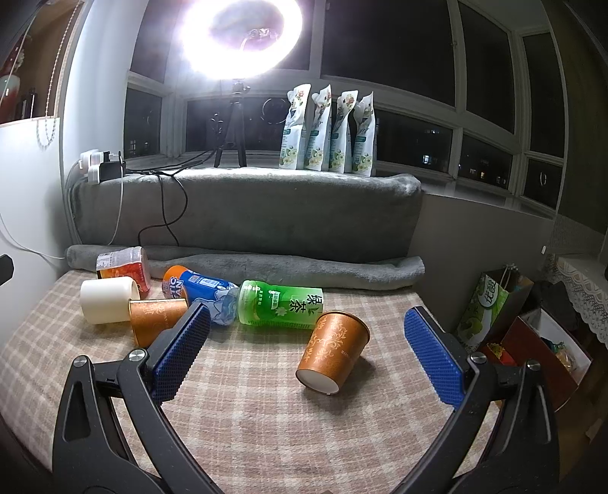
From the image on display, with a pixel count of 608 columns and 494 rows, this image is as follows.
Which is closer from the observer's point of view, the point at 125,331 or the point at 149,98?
the point at 125,331

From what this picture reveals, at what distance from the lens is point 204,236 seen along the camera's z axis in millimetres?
420

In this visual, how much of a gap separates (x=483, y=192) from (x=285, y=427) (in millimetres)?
1669

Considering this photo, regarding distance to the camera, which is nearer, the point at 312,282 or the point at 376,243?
the point at 312,282

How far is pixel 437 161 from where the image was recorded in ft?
3.86

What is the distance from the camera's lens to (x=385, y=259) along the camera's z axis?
1.544ft

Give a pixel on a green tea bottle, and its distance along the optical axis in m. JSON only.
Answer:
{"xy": [281, 306], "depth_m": 0.299}

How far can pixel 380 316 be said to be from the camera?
0.35 metres

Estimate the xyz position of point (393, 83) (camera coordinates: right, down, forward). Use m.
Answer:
(0.473, -0.840, 0.983)

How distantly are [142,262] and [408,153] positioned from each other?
1.30 metres

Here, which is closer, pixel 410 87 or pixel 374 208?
pixel 374 208

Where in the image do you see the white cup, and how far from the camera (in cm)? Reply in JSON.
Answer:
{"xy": [108, 300], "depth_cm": 24.3}

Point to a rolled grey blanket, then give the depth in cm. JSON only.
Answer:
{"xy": [265, 268], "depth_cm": 40.8}

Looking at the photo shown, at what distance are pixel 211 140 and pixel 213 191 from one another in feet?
2.82

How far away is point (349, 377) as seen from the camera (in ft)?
0.80

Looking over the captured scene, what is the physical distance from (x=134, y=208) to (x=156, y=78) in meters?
0.85

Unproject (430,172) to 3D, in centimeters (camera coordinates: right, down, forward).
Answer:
(72.2, -38.9, 117.3)

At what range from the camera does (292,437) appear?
169 mm

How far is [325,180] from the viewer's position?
0.40 metres

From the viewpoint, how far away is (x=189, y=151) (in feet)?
3.49
